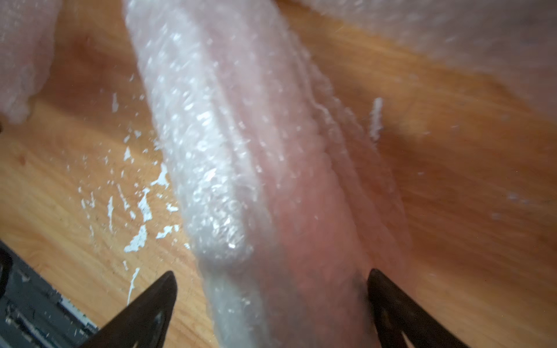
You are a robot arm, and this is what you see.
- depth reading for the point at 459,314: 128 millimeters
- sensor-to-point at 422,316 distance: 66 millimeters
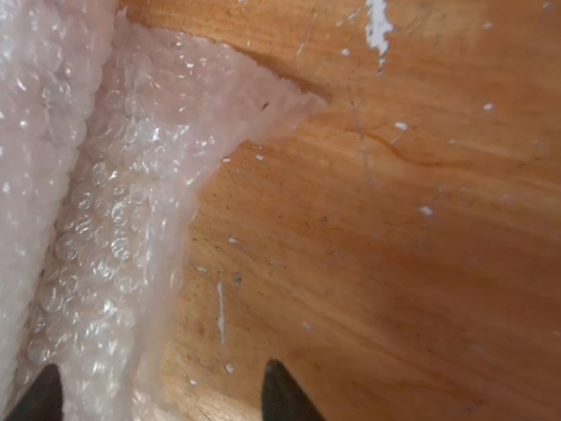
- depth reading for the point at 496,232: 146 millimeters
- sensor-to-point at 303,214 distance: 147 millimeters
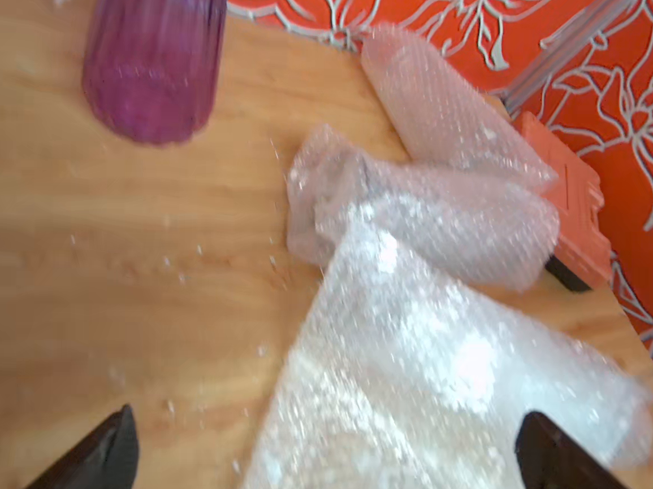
- depth reading for the point at 134,35: 256 millimeters
- sensor-to-point at 60,398 distance: 231 millimeters
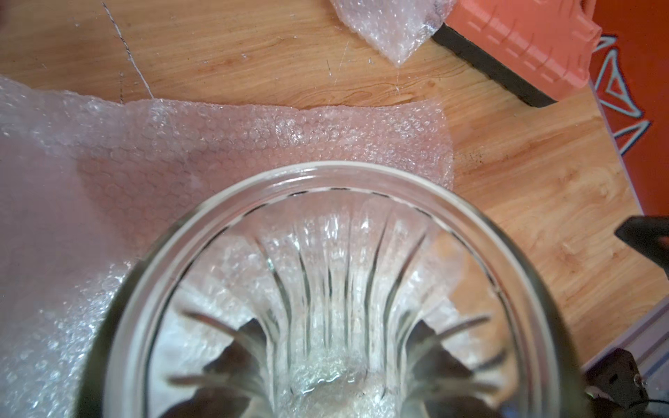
- depth reading for the point at 126,220: 196 millimeters
- sensor-to-point at 563,283 distance: 294 millimeters
